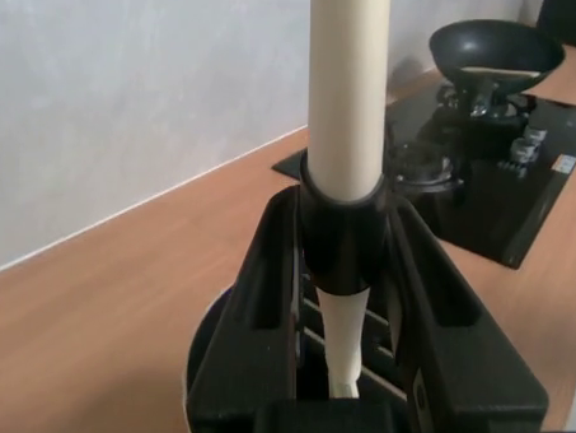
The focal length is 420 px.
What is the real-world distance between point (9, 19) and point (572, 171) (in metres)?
0.828

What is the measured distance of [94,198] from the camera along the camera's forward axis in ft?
2.109

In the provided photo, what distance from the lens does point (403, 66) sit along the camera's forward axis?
37.97 inches

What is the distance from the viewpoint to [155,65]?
0.614 meters

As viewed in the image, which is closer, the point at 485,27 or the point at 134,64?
the point at 134,64

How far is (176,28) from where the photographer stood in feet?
1.995

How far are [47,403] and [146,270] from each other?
18.9 centimetres

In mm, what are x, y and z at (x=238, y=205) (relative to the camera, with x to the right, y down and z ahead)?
(-77, -17, 661)

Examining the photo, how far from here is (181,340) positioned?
17.35 inches

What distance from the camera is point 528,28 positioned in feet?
2.777

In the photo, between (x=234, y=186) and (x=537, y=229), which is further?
(x=234, y=186)

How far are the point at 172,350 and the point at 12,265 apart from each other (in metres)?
0.286

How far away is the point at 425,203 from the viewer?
0.583 metres

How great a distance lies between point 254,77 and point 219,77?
66 mm

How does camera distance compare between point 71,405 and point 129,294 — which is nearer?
point 71,405

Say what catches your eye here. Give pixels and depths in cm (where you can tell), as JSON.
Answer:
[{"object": "handle", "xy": [347, 77], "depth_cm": 8.2}, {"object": "dark pan", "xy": [495, 46], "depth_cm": 87.1}, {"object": "holder", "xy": [209, 358]}, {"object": "black cooktop", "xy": [501, 180], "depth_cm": 64.4}]

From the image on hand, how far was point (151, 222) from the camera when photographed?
2.064 ft

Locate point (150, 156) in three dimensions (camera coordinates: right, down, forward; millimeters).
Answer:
(-214, -94, 664)
